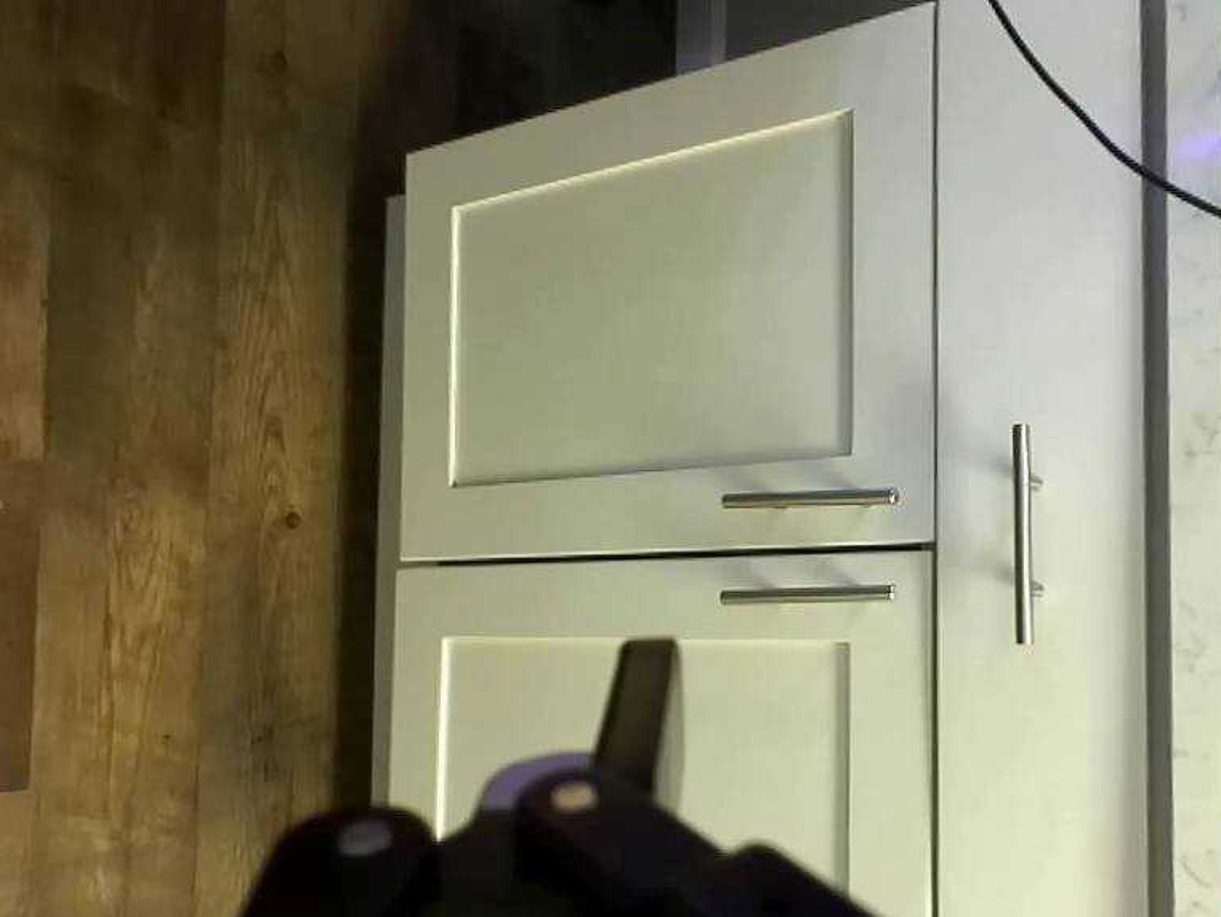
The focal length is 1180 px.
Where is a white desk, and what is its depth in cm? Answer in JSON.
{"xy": [1196, 563], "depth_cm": 77.5}
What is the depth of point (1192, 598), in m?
0.775
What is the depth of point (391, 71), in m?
1.355
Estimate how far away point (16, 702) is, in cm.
98.5
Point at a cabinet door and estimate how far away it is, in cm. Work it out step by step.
Position in the image: (659, 305)
Opposite edges: (667, 82), (667, 550)
Apparent size = 550 - 82 = 468 px
Actual size ≈ 41.4 cm
Distance = focal length × actual size / apparent size = 1180 × 41.4 / 468 = 104.4 cm
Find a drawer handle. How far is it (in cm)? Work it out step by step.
Position in the image: (1024, 537)
Opposite edges: (1025, 425), (1028, 643)
Apparent size = √((1028 - 1025)² + (643 - 425)²) = 218 px
Actual size ≈ 15.2 cm
Distance = focal length × actual size / apparent size = 1180 × 15.2 / 218 = 82.3 cm
